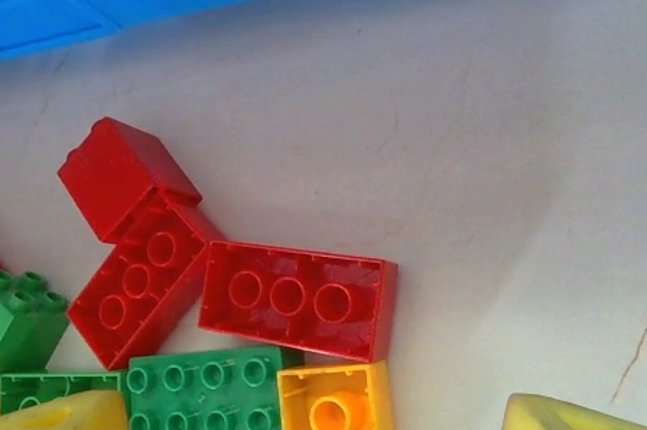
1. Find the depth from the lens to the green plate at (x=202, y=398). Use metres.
~0.196 metres
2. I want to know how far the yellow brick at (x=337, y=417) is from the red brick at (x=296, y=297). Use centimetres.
~4.0 centimetres
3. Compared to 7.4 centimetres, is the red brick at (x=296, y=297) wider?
nope
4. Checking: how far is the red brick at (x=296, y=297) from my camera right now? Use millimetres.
~188 millimetres
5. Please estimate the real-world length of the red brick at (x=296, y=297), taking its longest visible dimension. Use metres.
~0.065 metres
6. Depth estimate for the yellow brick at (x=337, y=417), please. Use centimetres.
~18.0 centimetres
